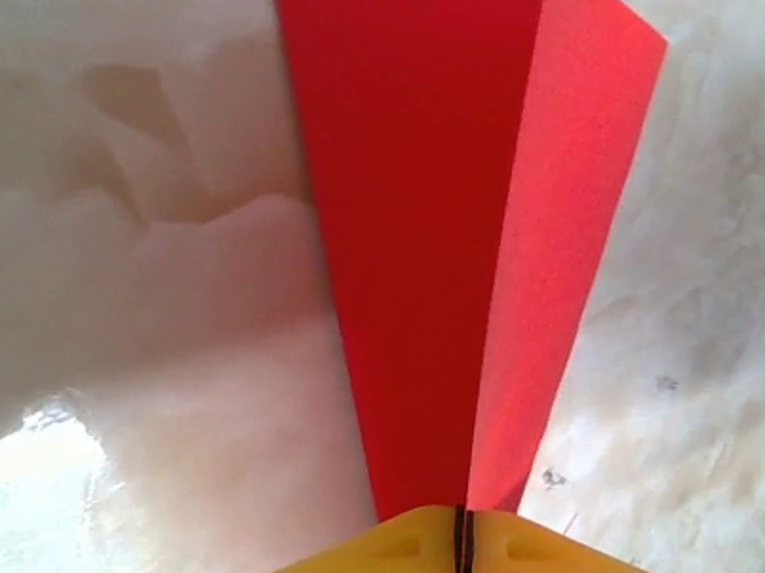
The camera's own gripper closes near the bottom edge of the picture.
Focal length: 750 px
For the jaws to point directly at the red paper located at (x=474, y=107), the camera frame direction is up.
The along-axis distance from the fingertips to the red paper located at (x=474, y=107) works out to 50 mm.
